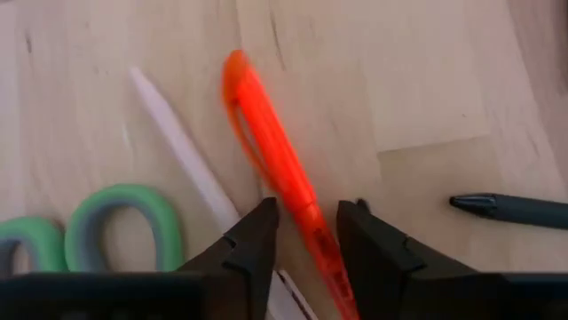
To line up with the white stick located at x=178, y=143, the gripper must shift left.
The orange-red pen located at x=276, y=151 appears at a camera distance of ten centimetres.
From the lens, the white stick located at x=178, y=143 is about eleven centimetres away.
